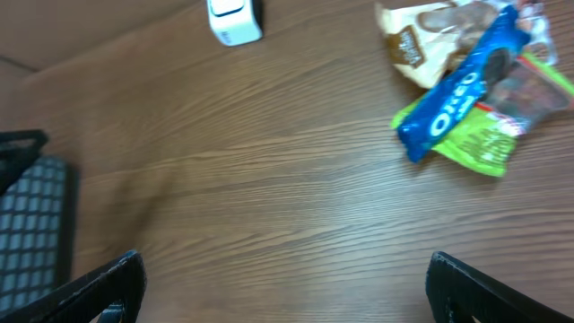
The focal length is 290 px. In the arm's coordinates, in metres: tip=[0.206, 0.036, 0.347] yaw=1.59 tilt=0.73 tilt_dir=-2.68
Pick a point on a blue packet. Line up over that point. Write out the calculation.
Blue packet: at (447, 102)
Spot straight below the gripper: (374, 235)
Offset right in the picture: about 0.098 m
Offset up in the picture: about 0.155 m
Picture right, in the arm's axes = (cos(yaw), sin(yaw)) = (cos(1.59), sin(1.59)) = (-0.019, 1.000)
Picture up, in the arm's axes = (-sin(yaw), cos(yaw)) = (-1.000, -0.019)
Move = offset right * picture right + offset up * picture up = 0.098 * (-0.019, 1.000) + 0.155 * (-1.000, -0.019) = (-0.157, 0.095) m
New position = tip + move = (0.206, 0.036) + (-0.157, 0.095) = (0.049, 0.131) m
Distance to move = sqrt((-0.157)^2 + 0.095^2) = 0.184 m
Already lined up (within 0.02 m)? 0.184 >= 0.02, so no
